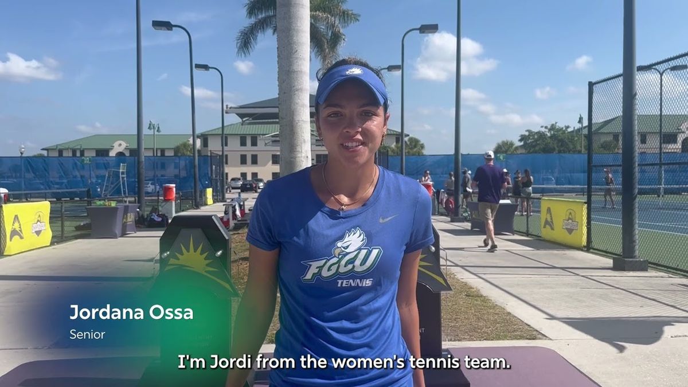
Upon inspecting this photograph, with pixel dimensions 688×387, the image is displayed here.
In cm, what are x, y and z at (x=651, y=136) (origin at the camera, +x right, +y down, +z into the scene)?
(522, -97, 959)

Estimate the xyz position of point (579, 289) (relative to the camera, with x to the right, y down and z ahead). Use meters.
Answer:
(3.31, 1.35, 7.94)

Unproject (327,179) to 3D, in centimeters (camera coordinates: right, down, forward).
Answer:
(-6, -5, 201)

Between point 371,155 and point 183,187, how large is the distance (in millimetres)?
32858

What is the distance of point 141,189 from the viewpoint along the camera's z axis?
1778 centimetres

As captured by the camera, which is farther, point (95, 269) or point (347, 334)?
point (95, 269)

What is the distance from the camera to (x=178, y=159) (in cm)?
3353

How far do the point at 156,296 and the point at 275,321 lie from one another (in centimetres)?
286

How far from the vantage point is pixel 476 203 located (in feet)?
53.1

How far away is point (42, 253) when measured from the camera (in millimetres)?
11883

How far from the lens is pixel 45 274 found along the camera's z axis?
9195 millimetres

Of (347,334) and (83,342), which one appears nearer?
(347,334)

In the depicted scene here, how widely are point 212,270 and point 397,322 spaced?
2038mm

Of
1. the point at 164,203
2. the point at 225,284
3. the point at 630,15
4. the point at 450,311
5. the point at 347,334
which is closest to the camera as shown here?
the point at 347,334

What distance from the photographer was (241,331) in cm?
199

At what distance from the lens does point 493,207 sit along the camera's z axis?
11.9 m

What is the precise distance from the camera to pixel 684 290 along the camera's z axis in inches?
309

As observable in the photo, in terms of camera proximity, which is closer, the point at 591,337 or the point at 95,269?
the point at 591,337

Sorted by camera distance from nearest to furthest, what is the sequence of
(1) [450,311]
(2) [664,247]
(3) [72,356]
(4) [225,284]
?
(4) [225,284] → (3) [72,356] → (1) [450,311] → (2) [664,247]

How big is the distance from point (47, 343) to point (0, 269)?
5177mm

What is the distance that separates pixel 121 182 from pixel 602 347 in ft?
97.0

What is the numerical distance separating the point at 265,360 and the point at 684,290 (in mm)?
6824

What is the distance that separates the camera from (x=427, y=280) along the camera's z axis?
415 centimetres
